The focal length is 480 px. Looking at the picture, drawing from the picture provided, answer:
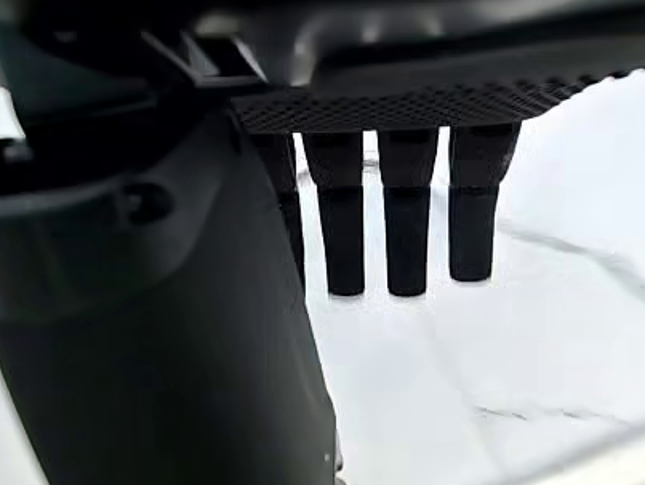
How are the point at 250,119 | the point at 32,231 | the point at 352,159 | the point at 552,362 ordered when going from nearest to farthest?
the point at 32,231
the point at 250,119
the point at 352,159
the point at 552,362

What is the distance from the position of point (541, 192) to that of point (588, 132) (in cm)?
5.9

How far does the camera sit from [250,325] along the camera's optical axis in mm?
55

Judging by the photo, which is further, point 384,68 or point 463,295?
point 463,295

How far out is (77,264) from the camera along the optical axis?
0.149ft

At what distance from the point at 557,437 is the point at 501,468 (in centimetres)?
5.2

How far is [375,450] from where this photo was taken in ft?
1.397

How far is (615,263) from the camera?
0.356 metres

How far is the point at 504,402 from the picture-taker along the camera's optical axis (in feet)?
1.246

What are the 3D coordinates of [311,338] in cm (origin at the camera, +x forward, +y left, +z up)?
(7.2, 0.2, -1.4)

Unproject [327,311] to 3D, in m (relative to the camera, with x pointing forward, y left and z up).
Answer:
(0.465, -0.005, -0.067)

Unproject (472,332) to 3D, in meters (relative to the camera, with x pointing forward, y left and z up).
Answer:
(0.399, -0.129, -0.076)

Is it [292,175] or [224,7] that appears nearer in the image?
[224,7]

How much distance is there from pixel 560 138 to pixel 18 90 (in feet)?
1.339

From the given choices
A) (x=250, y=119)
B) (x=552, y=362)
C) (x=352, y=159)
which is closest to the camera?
(x=250, y=119)

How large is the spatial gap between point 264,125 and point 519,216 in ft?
1.183

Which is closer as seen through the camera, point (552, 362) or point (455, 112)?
point (455, 112)

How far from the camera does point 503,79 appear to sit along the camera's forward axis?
6.0 centimetres

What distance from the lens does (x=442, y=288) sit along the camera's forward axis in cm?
41.7

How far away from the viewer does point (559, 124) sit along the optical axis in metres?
0.388

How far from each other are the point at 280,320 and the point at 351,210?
0.084 meters

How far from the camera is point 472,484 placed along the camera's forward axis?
384mm

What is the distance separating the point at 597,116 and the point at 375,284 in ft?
0.761
